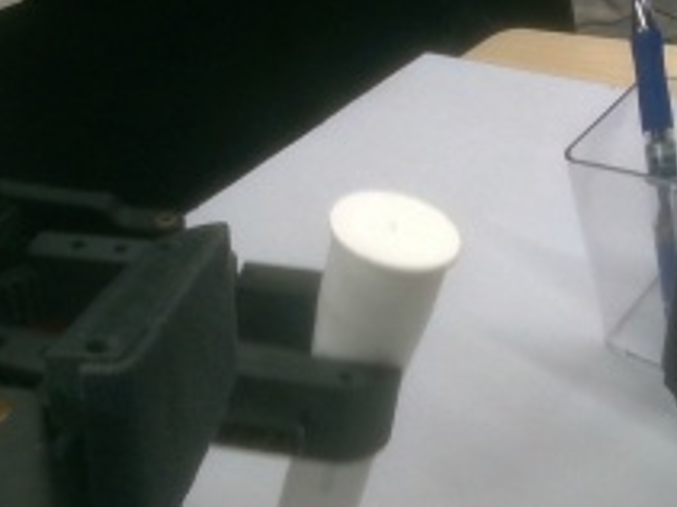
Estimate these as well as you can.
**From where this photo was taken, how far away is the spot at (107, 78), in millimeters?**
933 millimeters

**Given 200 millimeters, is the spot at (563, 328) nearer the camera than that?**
No

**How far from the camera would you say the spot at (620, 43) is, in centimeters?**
55.5 centimeters

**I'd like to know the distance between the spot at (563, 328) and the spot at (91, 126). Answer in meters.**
0.781 meters

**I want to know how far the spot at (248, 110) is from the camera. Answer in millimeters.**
1093 millimeters

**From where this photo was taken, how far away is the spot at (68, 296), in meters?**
0.173 meters

